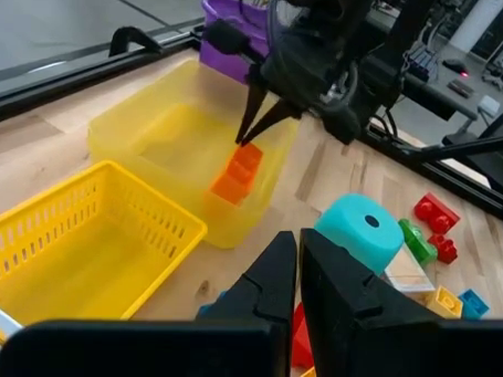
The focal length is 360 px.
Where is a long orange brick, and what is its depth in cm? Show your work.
Position in the image: (237, 175)
Endpoints: (226, 164), (254, 183)
Size in the image = √((254 − 226)² + (183 − 164)²) = 34 px
Real size ≈ 3.6 cm
Distance from the camera = focal length × real size / size in the image = 360 × 3.6 / 34 = 38.1 cm
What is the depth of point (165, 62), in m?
0.63
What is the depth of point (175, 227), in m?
0.32
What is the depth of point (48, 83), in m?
0.43
